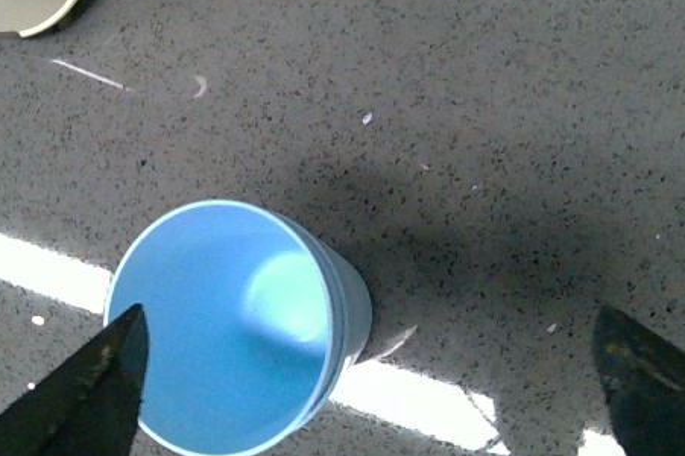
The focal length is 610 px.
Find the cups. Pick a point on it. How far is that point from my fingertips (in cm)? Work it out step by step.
Where the fingertips would meet: pixel (356, 321), depth ~ 10.0 cm
Cups: pixel (225, 332), depth ~ 24.6 cm
Forward = object depth - fingertip depth = 24.6 - 10.0 = 14.6 cm
Right of the fingertips ~ -4.2 cm
Down from the fingertips ~ 3.7 cm
Straight-line distance = sqrt(forward**2 + right**2 + down**2) = sqrt(14.6**2 + (-4.2)**2 + 3.7**2) = 15.6 cm
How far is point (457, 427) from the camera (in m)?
0.24
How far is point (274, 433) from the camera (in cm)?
18.0
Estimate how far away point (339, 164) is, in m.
0.28
